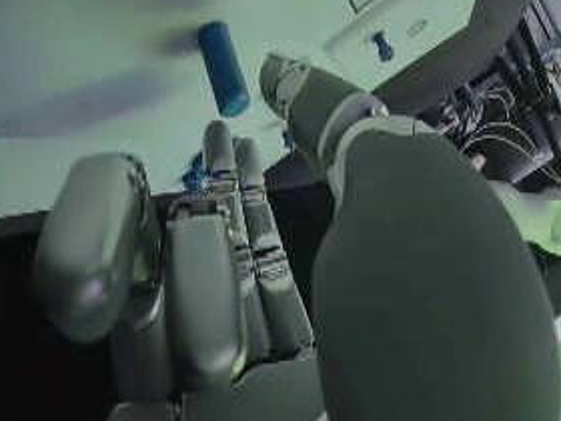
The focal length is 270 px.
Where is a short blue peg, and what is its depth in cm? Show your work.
Pixel: (223, 67)
Edges: (208, 23), (237, 114)
Span in the image = sqrt((237 - 208)^2 + (114 - 23)^2) = 96 px
Actual span: about 4.5 cm
Depth = focal length * actual span / span in the image = 270 * 4.5 / 96 = 12.7 cm
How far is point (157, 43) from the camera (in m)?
0.12
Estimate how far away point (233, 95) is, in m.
0.12
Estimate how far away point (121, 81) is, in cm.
12.3
